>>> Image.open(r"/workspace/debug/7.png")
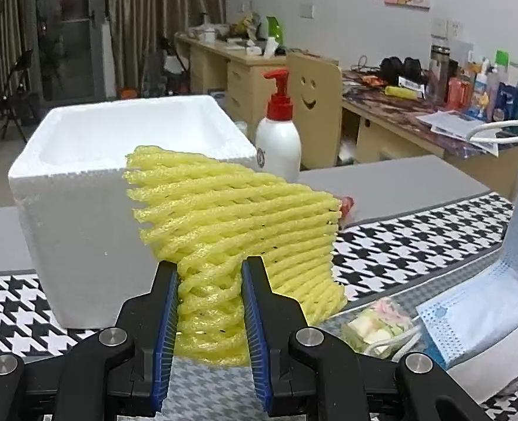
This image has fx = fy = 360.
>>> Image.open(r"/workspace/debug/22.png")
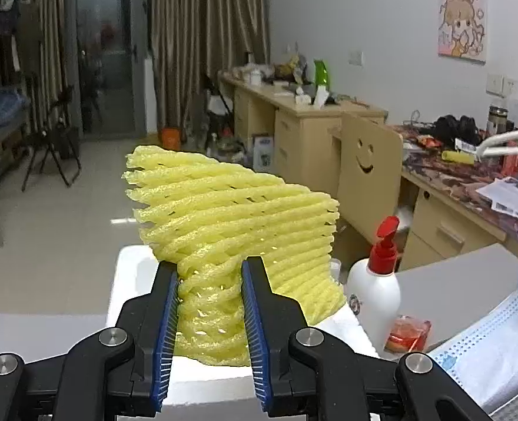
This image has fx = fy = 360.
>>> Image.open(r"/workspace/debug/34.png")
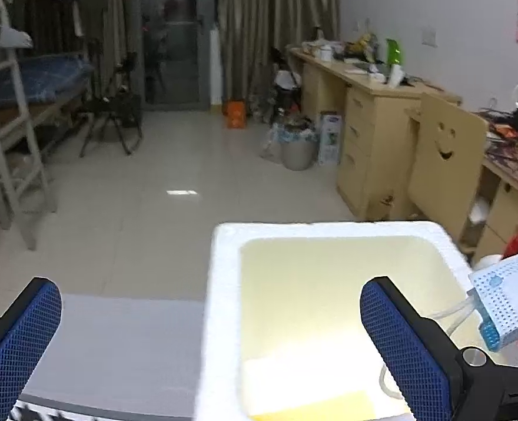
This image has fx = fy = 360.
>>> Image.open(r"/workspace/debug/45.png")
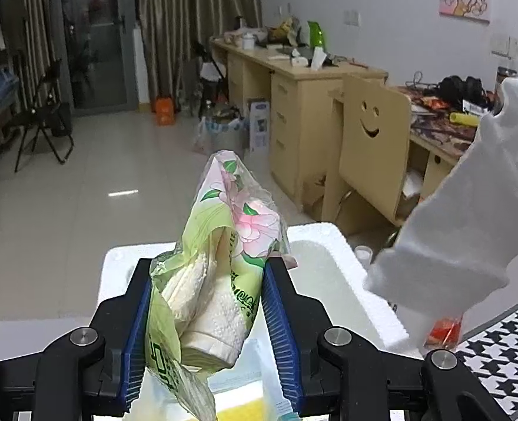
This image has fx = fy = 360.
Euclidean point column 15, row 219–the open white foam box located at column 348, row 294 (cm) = 213.8
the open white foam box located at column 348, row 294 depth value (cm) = 23.3
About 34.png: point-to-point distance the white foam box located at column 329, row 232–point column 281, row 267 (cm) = 4.3
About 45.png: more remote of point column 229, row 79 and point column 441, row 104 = point column 229, row 79
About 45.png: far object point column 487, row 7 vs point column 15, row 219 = point column 15, row 219
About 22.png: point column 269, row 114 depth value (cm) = 256.8
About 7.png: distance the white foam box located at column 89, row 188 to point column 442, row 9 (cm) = 155.8
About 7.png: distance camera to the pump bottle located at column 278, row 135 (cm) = 36.8
